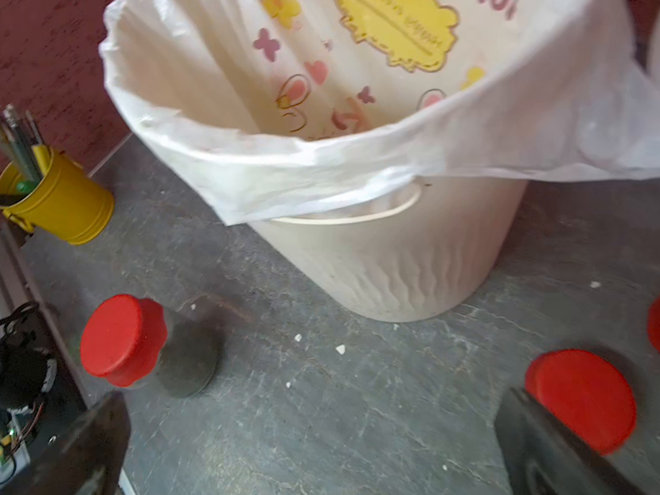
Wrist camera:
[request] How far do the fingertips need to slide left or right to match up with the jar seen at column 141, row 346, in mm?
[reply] Left: 142 mm.
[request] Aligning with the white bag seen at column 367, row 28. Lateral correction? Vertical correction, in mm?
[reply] Right: 47 mm / up: 61 mm.
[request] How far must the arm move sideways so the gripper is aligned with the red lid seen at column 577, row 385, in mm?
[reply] Right: 204 mm.
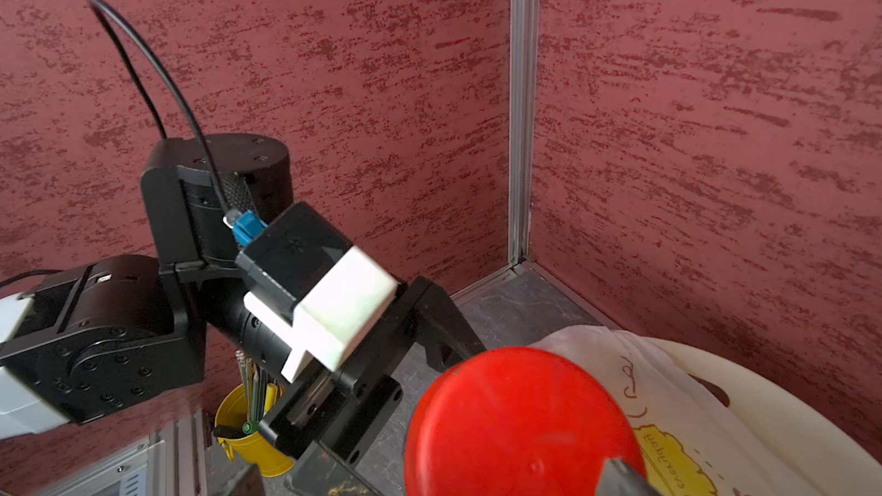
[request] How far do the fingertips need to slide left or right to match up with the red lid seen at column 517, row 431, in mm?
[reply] Right: 24 mm.
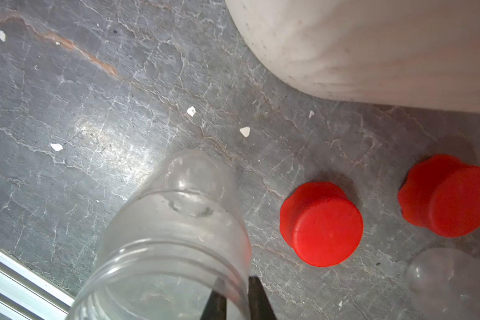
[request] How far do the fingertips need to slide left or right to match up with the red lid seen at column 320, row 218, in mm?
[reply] Right: 72 mm.
